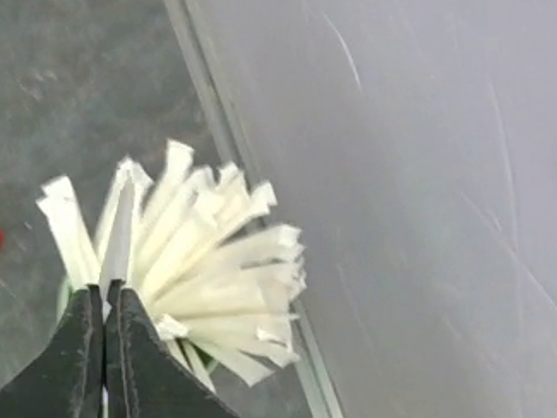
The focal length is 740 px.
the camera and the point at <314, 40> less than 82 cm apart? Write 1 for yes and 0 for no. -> 1
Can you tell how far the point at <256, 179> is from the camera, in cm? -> Somewhere near 67.7 cm.
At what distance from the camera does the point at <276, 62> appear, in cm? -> Approximately 63.5 cm.
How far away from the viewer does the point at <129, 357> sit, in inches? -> I'd estimate 4.0 in.
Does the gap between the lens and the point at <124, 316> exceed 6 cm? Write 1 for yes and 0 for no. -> 1
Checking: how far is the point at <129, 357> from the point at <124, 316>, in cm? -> I'd say 2.1 cm.
